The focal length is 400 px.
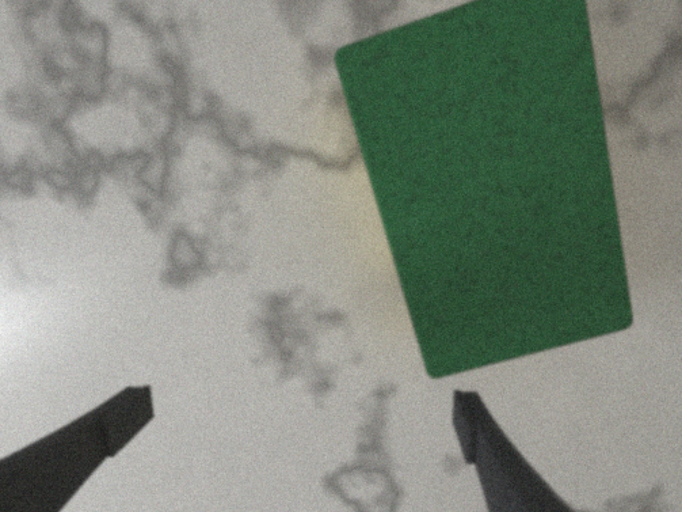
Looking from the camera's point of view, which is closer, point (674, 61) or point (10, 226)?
point (674, 61)

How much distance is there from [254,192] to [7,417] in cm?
13.8

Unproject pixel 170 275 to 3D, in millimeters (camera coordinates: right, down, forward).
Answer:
(-61, 7, 146)

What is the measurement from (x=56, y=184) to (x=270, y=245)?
0.075m

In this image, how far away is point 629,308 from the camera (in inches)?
4.00

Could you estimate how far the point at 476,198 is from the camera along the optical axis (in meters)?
0.100

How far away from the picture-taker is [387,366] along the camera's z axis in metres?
0.146

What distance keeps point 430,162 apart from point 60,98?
0.122 meters

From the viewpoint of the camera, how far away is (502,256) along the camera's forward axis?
102mm

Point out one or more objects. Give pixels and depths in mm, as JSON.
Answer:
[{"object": "sponge", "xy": [492, 174], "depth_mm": 99}]

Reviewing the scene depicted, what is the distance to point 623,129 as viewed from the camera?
0.122 meters

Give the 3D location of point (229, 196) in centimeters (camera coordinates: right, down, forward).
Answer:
(-3.7, -2.0, 13.9)

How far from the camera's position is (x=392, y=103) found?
98 mm

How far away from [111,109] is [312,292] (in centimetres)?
8.8

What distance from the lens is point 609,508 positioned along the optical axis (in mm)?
149

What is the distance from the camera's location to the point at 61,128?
0.459 ft
